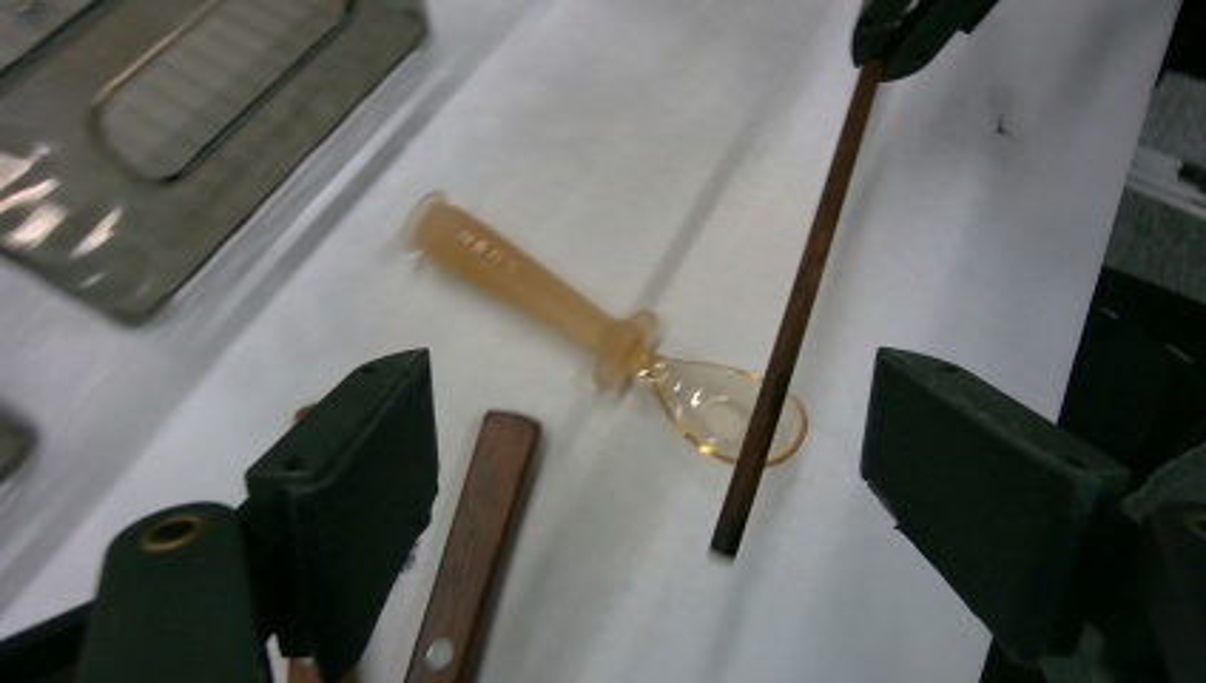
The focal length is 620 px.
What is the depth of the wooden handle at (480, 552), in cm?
16.1
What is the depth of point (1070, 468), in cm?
6.4
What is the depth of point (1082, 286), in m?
0.200
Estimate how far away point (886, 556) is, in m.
0.167
